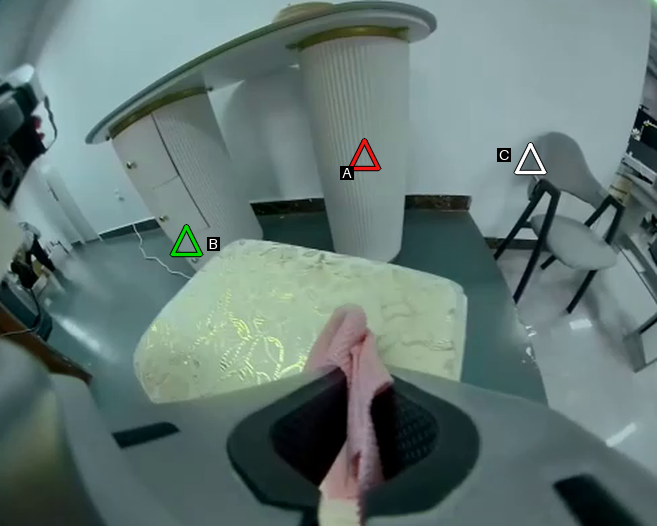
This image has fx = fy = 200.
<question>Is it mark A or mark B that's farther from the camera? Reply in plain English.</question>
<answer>Between mark B and mark A, the one that lies farther from the camera is mark B.</answer>
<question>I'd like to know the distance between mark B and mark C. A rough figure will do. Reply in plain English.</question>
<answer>A straight line from mark B to mark C would be 65 inches long.</answer>
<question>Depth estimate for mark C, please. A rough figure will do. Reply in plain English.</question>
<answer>Mark C appears at a camera distance of 25 inches.</answer>
